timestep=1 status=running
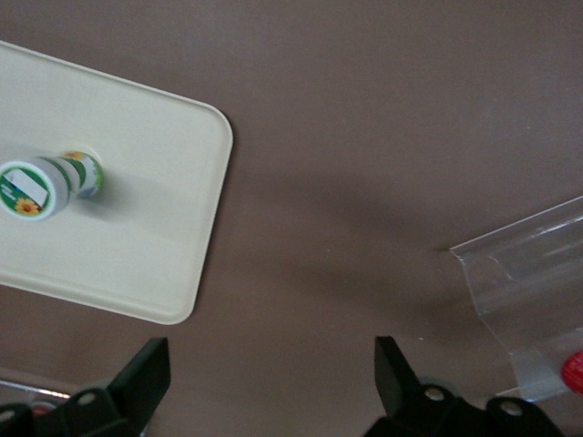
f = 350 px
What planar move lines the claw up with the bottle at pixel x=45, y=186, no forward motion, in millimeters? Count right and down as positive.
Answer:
[-209, -62]
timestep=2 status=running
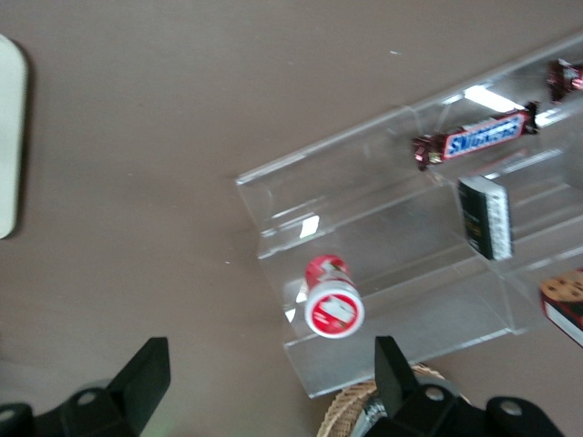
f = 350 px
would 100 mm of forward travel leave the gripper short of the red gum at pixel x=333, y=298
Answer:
Yes
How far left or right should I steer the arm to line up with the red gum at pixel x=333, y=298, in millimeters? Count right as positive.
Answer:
43
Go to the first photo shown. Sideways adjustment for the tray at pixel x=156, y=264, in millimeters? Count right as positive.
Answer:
-158
